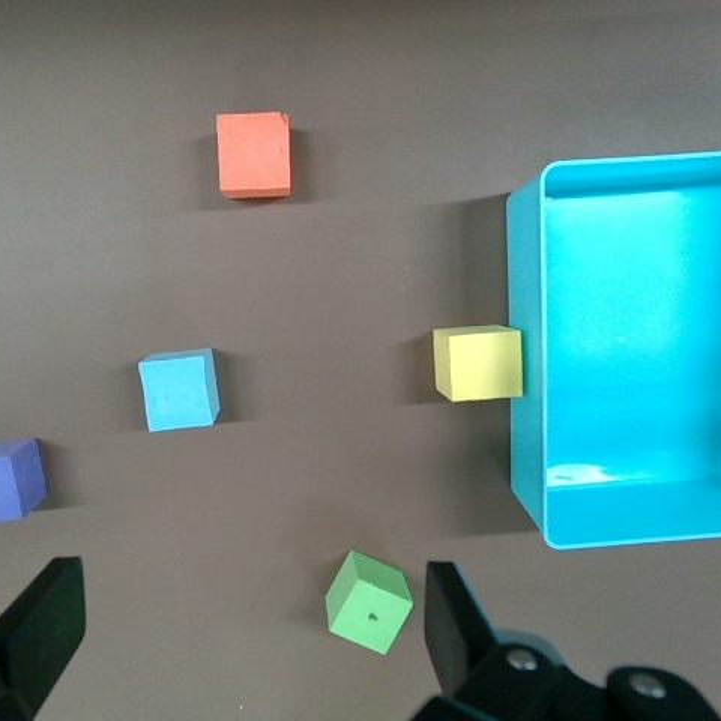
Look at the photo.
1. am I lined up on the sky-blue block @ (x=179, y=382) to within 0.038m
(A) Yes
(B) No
(B) No
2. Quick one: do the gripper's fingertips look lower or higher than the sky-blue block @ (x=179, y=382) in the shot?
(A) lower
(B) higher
(A) lower
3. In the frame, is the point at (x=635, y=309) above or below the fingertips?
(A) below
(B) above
(B) above
